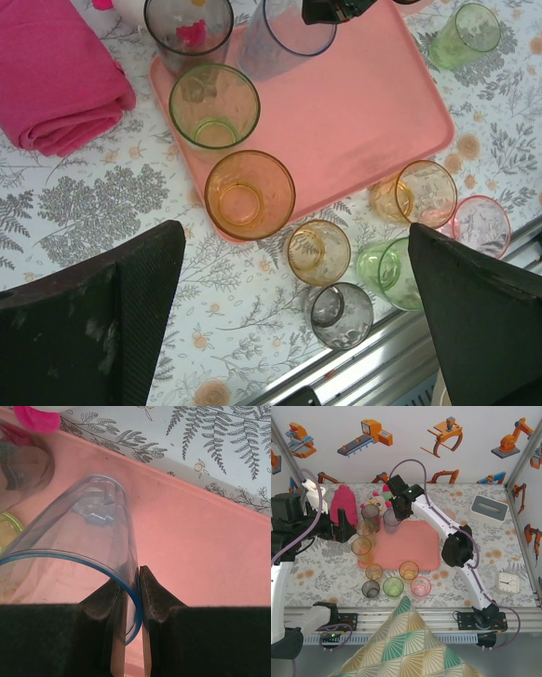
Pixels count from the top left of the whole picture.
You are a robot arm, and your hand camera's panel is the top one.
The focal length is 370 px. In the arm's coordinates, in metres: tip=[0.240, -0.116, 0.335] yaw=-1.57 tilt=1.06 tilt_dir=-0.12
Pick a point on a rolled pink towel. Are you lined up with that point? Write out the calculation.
Rolled pink towel: pixel (53, 62)
Going straight down, the gripper lands at: (251, 240)
Error right in the image ≈ -0.207 m
Error up in the image ≈ 0.182 m
Image right, in the arm's axes = (cos(yaw), sin(yaw)) = (cos(-1.57), sin(-1.57)) = (0.001, -1.000)
Image up, in the arm's axes = (-sin(yaw), cos(yaw)) = (1.000, 0.001)
Move = error right * image right + error up * image up = -0.207 * (0.001, -1.000) + 0.182 * (1.000, 0.001) = (0.182, 0.207) m
Goal = tip + move = (0.240, -0.116) + (0.182, 0.207) = (0.422, 0.091) m
Length of the move = sqrt(0.182^2 + 0.207^2) = 0.276 m
Lined up (within 0.02 m)? 0.276 >= 0.02, so no
